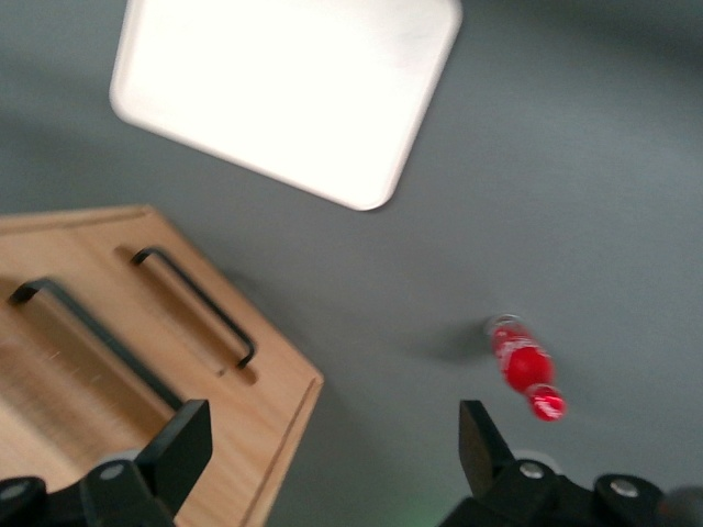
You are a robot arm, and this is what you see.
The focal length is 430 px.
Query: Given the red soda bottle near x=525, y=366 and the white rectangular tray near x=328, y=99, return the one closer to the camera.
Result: red soda bottle
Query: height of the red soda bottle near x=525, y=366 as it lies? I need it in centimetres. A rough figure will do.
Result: 19
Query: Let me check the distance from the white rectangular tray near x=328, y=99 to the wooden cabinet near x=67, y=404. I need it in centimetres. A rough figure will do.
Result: 42
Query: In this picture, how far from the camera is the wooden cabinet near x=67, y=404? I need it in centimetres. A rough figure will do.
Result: 30
